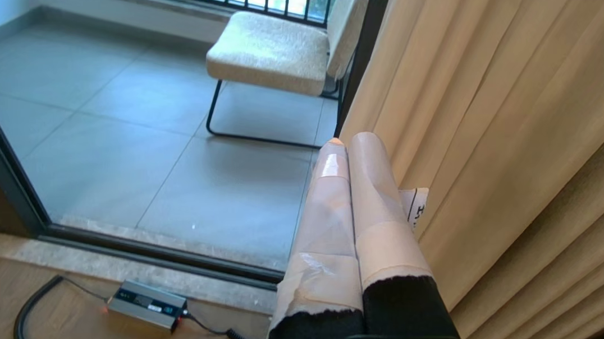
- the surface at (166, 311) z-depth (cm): 112.7
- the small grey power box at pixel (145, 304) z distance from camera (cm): 112.7
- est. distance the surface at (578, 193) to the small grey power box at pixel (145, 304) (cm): 115.1
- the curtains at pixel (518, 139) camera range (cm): 43.5
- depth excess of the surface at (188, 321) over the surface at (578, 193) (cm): 72.0
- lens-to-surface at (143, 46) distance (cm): 226.5
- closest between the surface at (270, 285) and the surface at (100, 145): surface at (270, 285)
